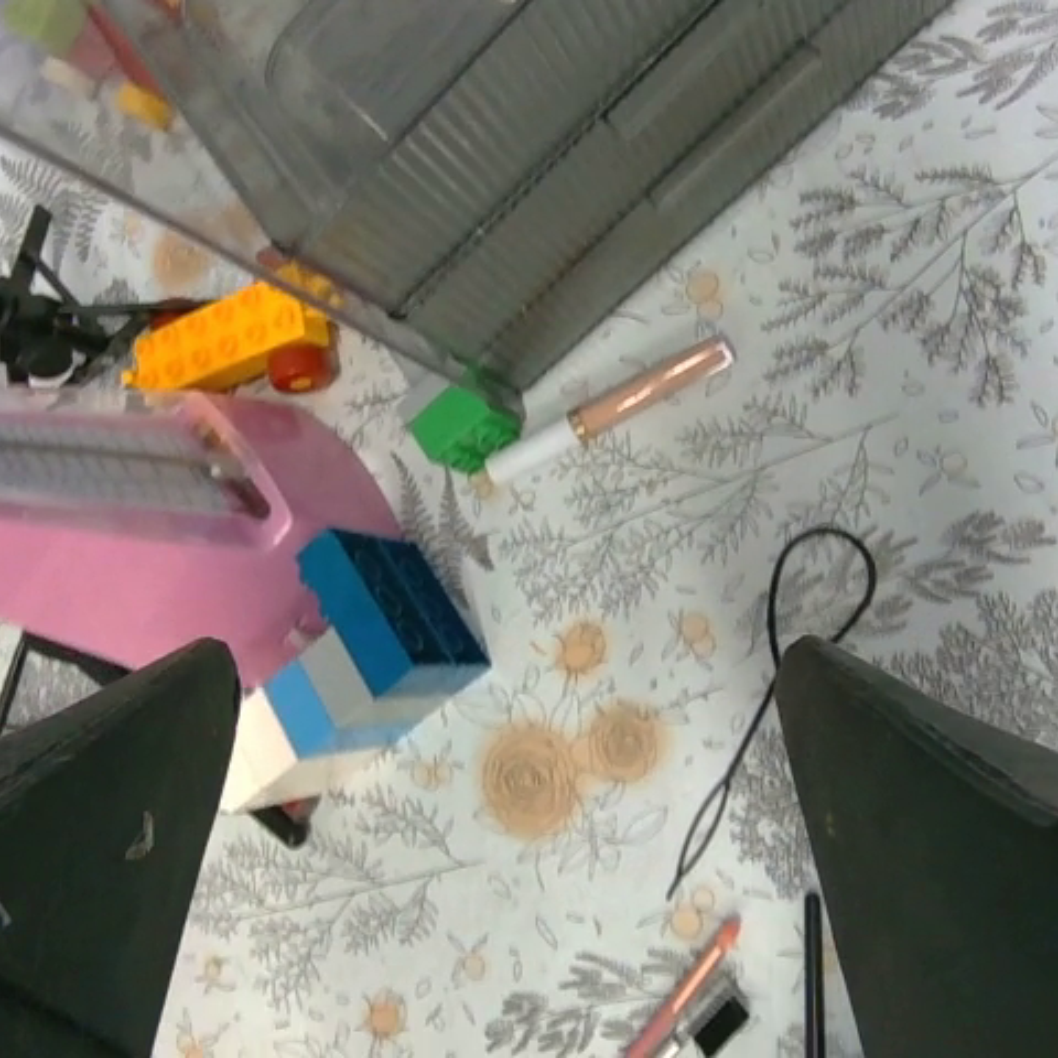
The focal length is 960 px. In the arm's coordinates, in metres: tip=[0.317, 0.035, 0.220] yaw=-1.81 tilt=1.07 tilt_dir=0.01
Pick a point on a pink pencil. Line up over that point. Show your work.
Pink pencil: at (675, 1003)
Spot straight below the gripper: (761, 666)
Gap right in the picture ≈ -0.034 m
Gap up in the picture ≈ -0.119 m
Picture right, in the arm's axes = (cos(yaw), sin(yaw)) = (cos(-1.81), sin(-1.81)) = (-0.237, -0.972)
Picture up, in the arm's axes = (-sin(yaw), cos(yaw)) = (0.972, -0.237)
Move = gap right * picture right + gap up * picture up = -0.034 * (-0.237, -0.972) + (-0.119) * (0.972, -0.237) = (-0.108, 0.061) m
Goal = tip + move = (0.317, 0.035) + (-0.108, 0.061) = (0.209, 0.096) m
Distance to move = sqrt((-0.108)^2 + 0.061^2) = 0.124 m
Lined up before moving (within 0.02 m)? 0.124 >= 0.02, so no
